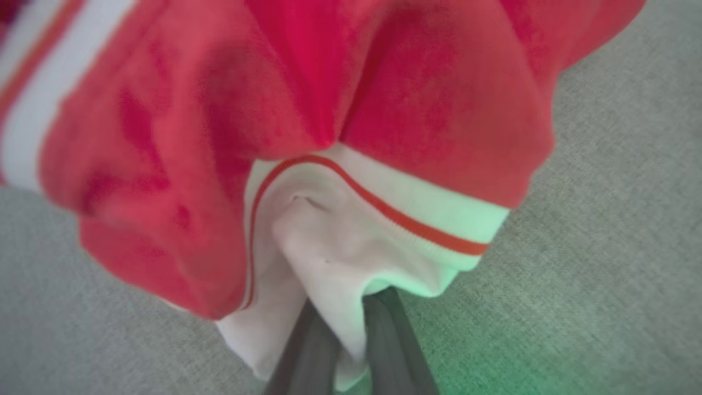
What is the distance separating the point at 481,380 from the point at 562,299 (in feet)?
0.120

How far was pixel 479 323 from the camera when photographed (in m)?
0.085

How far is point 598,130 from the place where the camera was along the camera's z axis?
0.352ft

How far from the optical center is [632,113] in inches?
4.34

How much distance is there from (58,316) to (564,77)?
235 mm

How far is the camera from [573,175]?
3.95 inches

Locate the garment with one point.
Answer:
(329, 109)

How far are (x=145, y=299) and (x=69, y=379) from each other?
42 mm

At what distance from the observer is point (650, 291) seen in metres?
0.084

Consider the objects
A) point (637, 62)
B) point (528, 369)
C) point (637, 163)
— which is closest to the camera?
point (528, 369)

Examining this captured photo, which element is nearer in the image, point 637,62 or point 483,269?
point 483,269

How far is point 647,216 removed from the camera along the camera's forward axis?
9.3cm

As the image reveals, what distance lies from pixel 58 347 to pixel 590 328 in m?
0.190

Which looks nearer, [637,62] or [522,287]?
[522,287]

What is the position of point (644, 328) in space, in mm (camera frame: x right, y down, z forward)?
(92, 41, 81)

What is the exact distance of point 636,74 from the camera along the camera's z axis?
0.387 feet

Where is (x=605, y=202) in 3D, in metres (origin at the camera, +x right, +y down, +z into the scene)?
(0.092, 0.002, 0.096)

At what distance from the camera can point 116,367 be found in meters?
0.094
